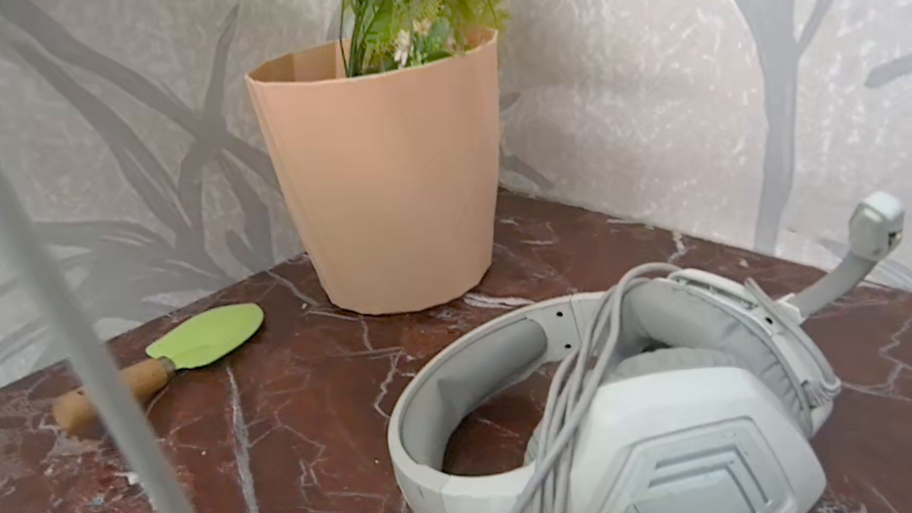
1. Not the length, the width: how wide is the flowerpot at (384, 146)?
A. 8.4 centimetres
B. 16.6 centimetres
B. 16.6 centimetres
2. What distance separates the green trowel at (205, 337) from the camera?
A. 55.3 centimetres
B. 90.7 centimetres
A. 55.3 centimetres
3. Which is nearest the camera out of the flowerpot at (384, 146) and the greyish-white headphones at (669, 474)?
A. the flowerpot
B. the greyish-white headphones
B. the greyish-white headphones
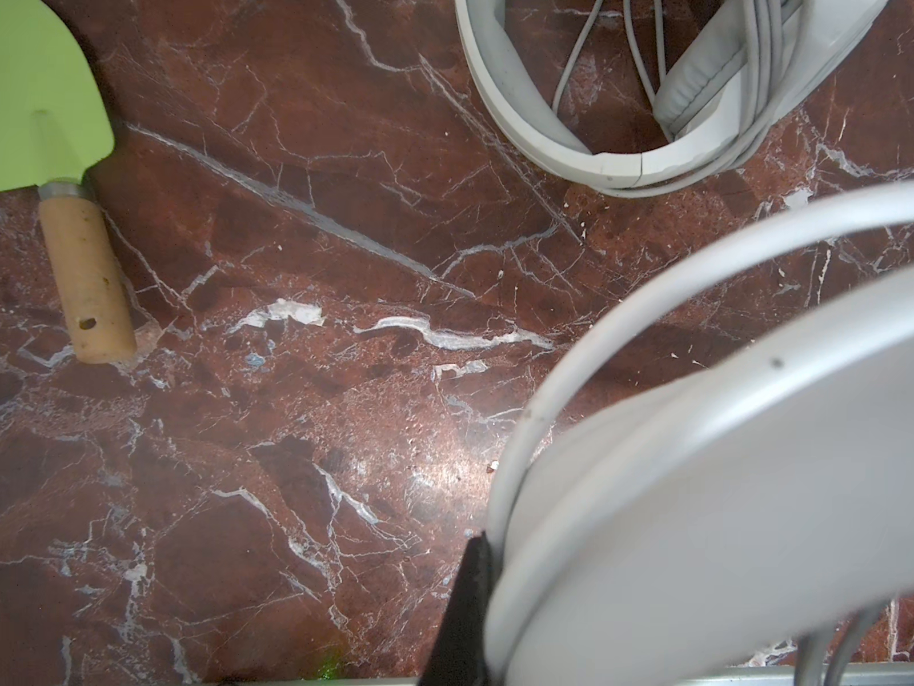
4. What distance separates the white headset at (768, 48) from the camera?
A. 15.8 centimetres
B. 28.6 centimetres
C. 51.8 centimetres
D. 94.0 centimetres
A. 15.8 centimetres
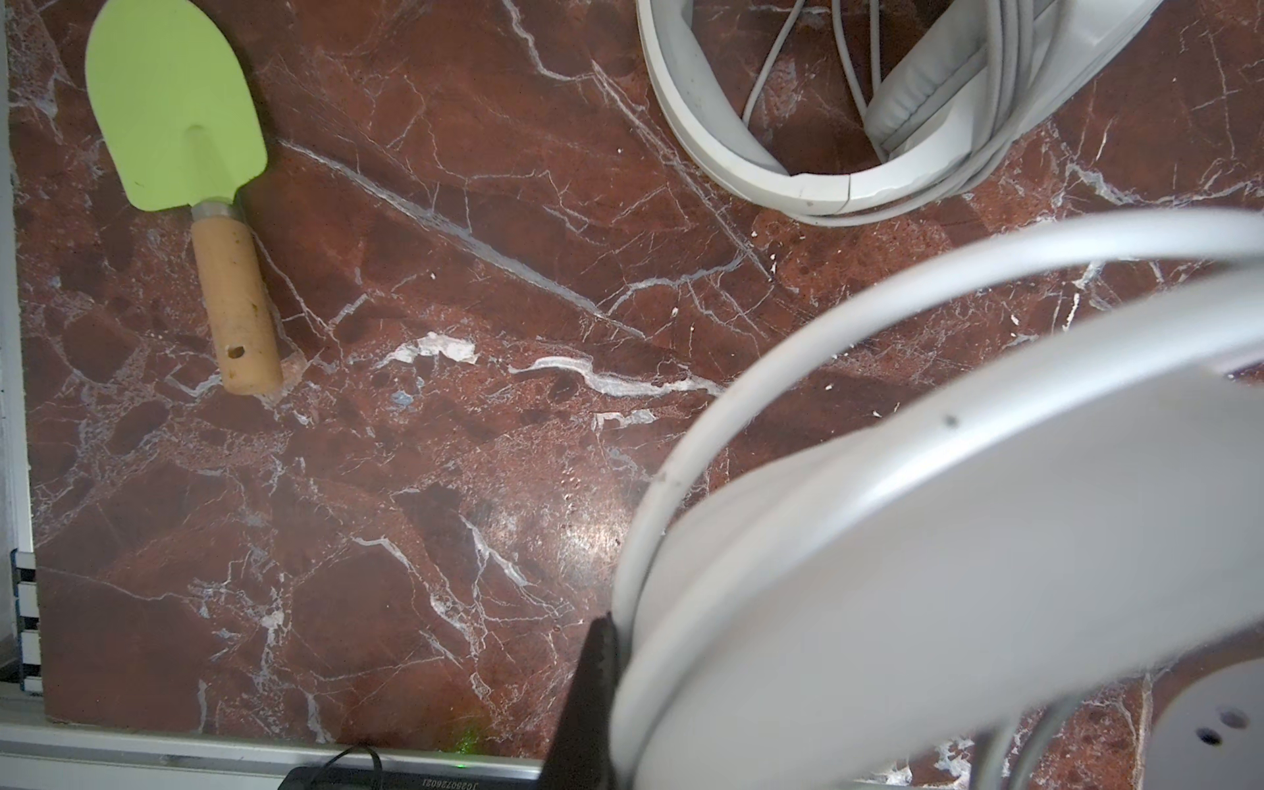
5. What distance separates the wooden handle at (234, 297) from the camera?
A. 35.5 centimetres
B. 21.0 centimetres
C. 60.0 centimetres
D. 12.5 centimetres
B. 21.0 centimetres
